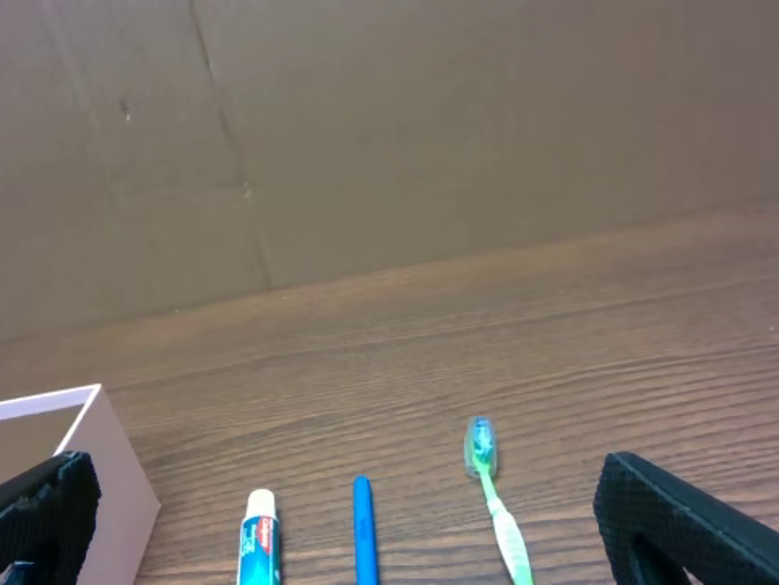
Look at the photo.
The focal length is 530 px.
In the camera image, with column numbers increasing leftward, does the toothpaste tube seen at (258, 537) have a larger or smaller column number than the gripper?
Larger
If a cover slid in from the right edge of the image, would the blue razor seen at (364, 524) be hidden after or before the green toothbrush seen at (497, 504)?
After
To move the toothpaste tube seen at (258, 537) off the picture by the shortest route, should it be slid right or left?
Left
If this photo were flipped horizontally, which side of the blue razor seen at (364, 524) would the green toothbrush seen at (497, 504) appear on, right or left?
Left
